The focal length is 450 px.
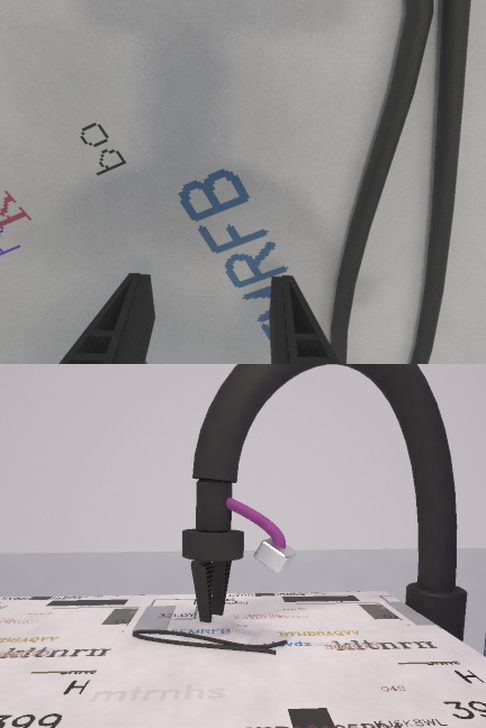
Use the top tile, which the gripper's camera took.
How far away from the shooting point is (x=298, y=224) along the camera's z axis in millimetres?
118

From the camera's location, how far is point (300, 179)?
0.111 m

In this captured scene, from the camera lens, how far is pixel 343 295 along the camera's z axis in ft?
0.409

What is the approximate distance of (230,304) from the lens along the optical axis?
132mm

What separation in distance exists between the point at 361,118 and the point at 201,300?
0.069 meters

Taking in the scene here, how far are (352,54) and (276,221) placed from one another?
0.046m

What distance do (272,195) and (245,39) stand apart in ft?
0.127

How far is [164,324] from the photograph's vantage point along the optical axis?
136 mm

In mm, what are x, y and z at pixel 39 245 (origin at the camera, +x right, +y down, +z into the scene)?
(-53, 17, 120)

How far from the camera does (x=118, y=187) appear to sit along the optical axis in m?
0.111

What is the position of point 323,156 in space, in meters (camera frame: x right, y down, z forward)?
(0.019, -0.006, 0.107)

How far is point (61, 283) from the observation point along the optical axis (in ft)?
0.416

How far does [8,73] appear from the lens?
96mm

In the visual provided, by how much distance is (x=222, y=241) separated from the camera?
0.395 feet

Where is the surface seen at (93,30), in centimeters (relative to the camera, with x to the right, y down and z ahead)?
(-3.0, -3.0, 9.2)

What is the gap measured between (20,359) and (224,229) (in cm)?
8.2
